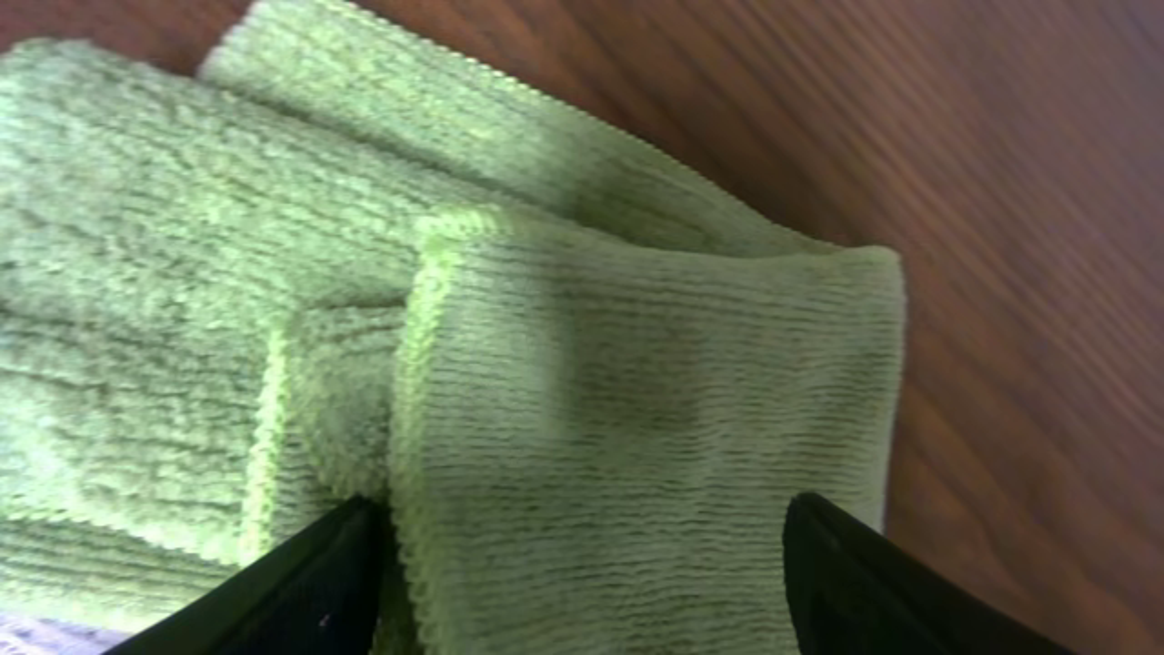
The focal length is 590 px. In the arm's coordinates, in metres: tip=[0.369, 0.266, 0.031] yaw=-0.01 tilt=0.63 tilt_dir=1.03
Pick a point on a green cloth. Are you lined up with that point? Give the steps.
Green cloth: at (373, 284)
Where the gripper would land if lowered straight down: (557, 528)
Error right in the image ≈ -0.032 m
Error up in the image ≈ 0.042 m
Image right, in the arm's axes = (cos(yaw), sin(yaw)) = (cos(-0.01), sin(-0.01)) = (1.000, -0.010)
Image up, in the arm's axes = (-sin(yaw), cos(yaw)) = (0.010, 1.000)
Move = error right · image right + error up · image up = -0.032 · (1.000, -0.010) + 0.042 · (0.010, 1.000) = (-0.032, 0.042) m
Target = tip + move = (0.369, 0.266) + (-0.032, 0.042) = (0.337, 0.308) m
Distance to move = √((-0.032)² + 0.042²) = 0.053 m
Lined up (within 0.02 m)? 0.053 ≥ 0.02, so no
